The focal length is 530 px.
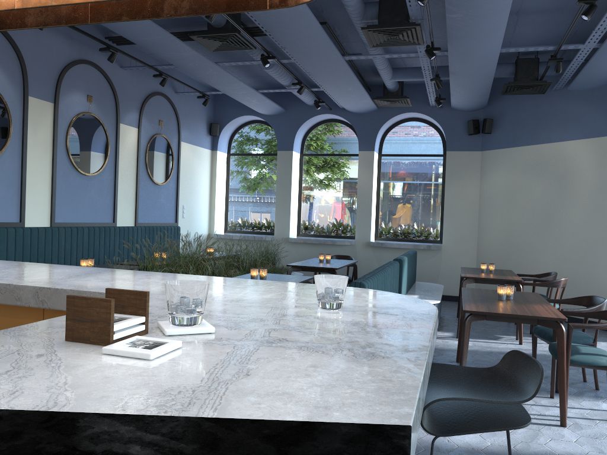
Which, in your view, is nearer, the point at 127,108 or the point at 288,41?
the point at 288,41

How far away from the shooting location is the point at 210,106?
10.5 metres

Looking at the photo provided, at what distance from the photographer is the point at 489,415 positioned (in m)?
1.67

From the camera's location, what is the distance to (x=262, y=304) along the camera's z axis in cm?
170

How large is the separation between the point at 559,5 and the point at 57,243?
658cm

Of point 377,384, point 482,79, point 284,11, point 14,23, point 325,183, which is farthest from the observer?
point 325,183

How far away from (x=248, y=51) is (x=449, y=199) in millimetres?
4505

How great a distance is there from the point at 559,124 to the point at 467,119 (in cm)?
172

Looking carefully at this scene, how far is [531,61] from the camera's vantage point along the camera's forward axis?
7492 mm

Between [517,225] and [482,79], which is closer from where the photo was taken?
[482,79]

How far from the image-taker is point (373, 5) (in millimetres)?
5680

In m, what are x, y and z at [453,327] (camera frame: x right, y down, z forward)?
(2.00, 1.34, 7.00)

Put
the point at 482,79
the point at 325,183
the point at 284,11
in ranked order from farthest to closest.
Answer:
the point at 325,183
the point at 482,79
the point at 284,11

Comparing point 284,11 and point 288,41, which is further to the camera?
point 288,41

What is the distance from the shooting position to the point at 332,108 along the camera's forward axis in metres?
10.00

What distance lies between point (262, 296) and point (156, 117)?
750 centimetres

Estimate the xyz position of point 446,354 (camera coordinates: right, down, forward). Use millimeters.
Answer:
(1515, 1346, 5564)

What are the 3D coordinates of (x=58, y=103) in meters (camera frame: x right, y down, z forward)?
(-3.05, -1.55, 6.55)

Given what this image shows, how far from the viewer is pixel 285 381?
91 centimetres

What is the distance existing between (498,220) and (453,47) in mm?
3779

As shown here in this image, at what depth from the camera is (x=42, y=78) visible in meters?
6.33

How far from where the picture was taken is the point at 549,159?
317 inches

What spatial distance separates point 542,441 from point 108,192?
20.8ft
